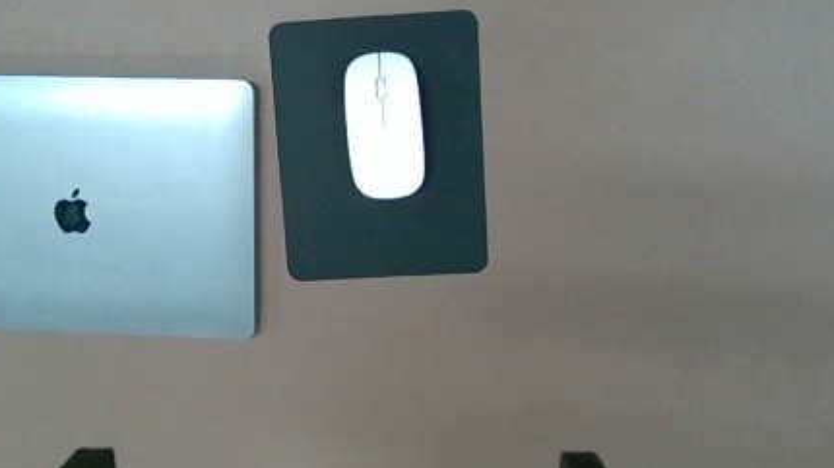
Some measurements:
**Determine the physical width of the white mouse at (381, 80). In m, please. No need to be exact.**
Close to 0.06 meters.

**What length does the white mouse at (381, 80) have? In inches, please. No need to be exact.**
My estimate is 4 inches.

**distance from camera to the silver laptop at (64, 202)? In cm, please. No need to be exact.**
61 centimeters or so.

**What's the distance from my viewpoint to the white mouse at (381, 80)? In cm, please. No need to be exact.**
That's 57 centimeters.

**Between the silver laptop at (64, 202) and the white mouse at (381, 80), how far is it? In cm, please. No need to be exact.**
I get 28 centimeters.

